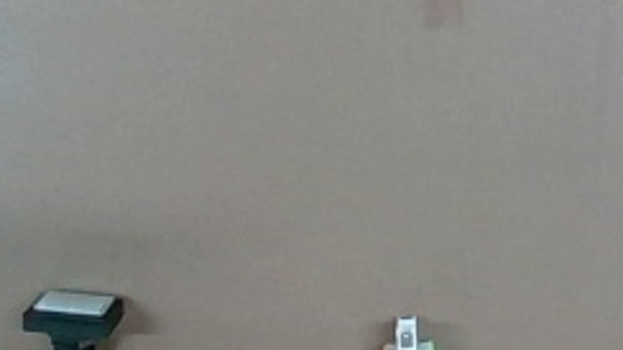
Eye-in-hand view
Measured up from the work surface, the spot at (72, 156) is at 0.000 m.
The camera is 0.583 m above the work surface.
